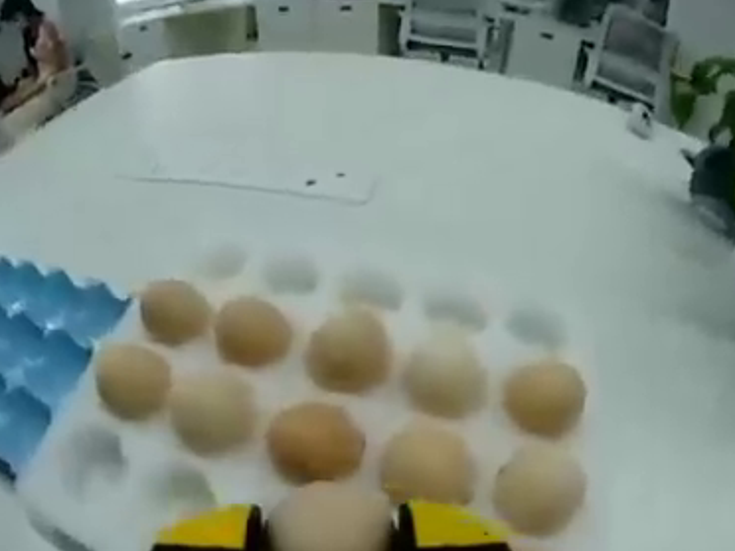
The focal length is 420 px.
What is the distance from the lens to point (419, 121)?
1.766ft

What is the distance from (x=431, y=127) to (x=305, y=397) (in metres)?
0.435

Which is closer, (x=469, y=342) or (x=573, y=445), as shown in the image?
(x=573, y=445)

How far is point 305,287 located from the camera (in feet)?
0.833

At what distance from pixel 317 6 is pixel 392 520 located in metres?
2.632

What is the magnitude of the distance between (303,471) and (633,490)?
192 mm

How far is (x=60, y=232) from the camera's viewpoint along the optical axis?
1.146 ft

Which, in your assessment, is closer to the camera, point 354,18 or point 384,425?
point 384,425

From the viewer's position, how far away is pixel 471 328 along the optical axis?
22.8cm

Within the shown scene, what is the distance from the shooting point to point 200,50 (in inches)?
109.71

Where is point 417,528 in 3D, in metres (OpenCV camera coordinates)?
(0.014, 0.061, 0.087)

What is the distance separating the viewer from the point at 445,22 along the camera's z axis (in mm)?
1986

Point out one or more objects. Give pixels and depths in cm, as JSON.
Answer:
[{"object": "white tray", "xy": [376, 291], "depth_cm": 25.5}, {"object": "white counter", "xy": [344, 121], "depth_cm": 52.9}, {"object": "blue egg tray", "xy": [10, 340], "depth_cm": 21.3}]

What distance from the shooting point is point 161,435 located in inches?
6.77

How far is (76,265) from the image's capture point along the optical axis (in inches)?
12.16

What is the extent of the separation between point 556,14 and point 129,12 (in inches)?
186.61

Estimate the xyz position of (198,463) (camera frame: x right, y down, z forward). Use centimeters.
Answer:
(-7.7, 8.6, 16.5)

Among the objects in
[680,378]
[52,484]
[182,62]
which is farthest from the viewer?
[182,62]
